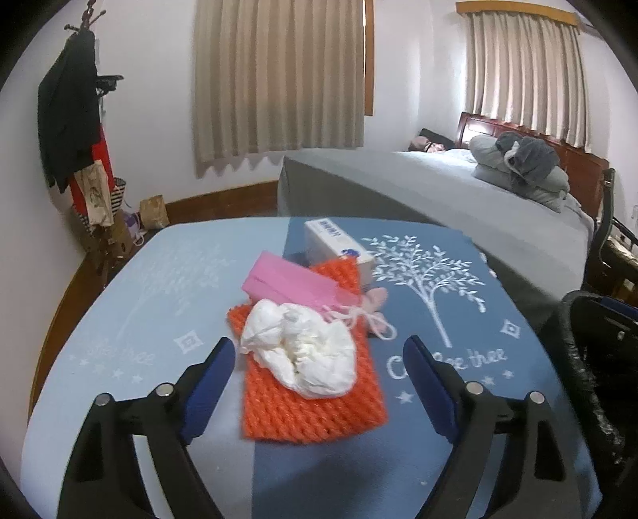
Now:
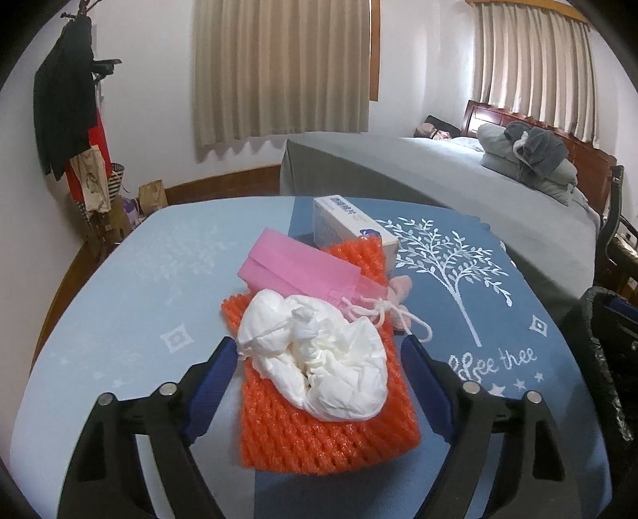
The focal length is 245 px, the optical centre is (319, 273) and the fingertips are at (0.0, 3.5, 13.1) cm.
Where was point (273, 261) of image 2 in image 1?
[270, 277]
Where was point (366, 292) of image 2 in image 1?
[343, 300]
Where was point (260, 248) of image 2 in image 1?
[259, 267]
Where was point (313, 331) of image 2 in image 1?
[299, 328]
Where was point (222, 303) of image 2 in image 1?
[228, 312]
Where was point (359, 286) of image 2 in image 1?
[337, 296]
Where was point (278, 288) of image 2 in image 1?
[274, 298]
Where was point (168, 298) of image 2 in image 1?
[178, 309]
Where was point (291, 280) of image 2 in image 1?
[284, 292]
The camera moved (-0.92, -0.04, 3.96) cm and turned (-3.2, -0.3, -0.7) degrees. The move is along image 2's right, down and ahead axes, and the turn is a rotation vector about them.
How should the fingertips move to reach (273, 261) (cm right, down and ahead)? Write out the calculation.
Match in image 1: (270, 277)
Lens distortion: small
Without the rotation = (270, 277) rotated by (3.2, 0.3, 0.7) degrees = (271, 263)
Disparity in x = 271 − 273 = -2 px, too small to triangulate
Depth by eye ≈ 14.8 cm
Right of the camera = (x − centre x) × depth / focal length = (273 − 319) × 14.8 / 245 = -2.8 cm
Down from the camera = (y − centre y) × depth / focal length = (261 − 273) × 14.8 / 245 = -0.7 cm
From the fingertips = (right, down, depth) − fingertips = (-2.8, -0.7, 14.8) − (0.0, 3.5, 13.1) = (-2.8, -4.2, 1.7) cm
Would closing now pinch that exact spot? no
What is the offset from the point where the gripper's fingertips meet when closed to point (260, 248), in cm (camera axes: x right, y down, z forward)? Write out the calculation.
Match in image 1: (259, 267)
Lens distortion: small
Without the rotation = (259, 267) rotated by (3.2, 0.3, 0.7) degrees = (260, 253)
Disparity in y = 253 − 248 = 5 px, too small to triangulate
Depth by eye ≈ 15.4 cm
Right of the camera = (x − centre x) × depth / focal length = (260 − 319) × 15.4 / 245 = -3.7 cm
Down from the camera = (y − centre y) × depth / focal length = (248 − 273) × 15.4 / 245 = -1.6 cm
From the fingertips = (right, down, depth) − fingertips = (-3.7, -1.6, 15.4) − (0.0, 3.5, 13.1) = (-3.7, -5.1, 2.3) cm
Would closing now pinch that exact spot? no
